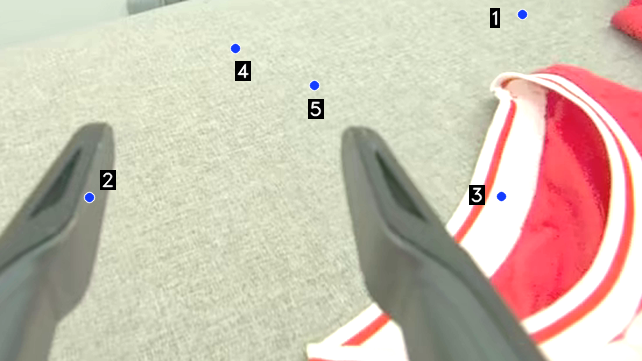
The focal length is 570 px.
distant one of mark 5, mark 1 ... mark 1
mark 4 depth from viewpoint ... 30 cm
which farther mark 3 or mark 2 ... mark 3
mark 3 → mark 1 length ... 15 cm
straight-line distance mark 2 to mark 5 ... 20 cm
